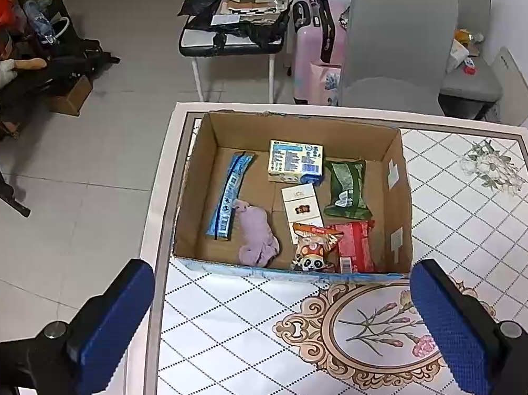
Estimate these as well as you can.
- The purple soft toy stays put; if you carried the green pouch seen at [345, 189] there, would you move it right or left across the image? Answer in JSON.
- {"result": "left"}
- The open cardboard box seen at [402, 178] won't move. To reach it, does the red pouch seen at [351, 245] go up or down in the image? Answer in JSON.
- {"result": "up"}
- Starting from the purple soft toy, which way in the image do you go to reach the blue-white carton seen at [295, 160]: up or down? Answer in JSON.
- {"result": "up"}
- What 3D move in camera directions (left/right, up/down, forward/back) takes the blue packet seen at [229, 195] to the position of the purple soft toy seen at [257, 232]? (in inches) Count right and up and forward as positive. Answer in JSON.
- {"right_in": 2.0, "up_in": -2.2, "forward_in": -1.8}
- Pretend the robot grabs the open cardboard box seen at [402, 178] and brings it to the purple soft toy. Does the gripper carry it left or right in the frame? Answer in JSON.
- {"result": "left"}
